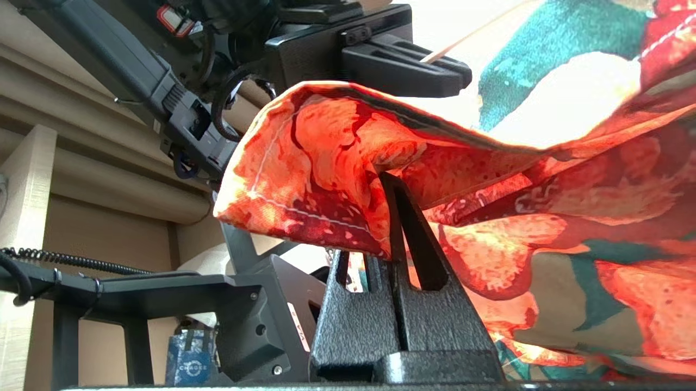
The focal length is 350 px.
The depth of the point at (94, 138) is 129.3 cm.
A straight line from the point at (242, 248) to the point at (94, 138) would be 105.9 cm long.
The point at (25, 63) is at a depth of 100.7 cm.
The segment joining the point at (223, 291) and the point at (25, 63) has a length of 121.2 cm.
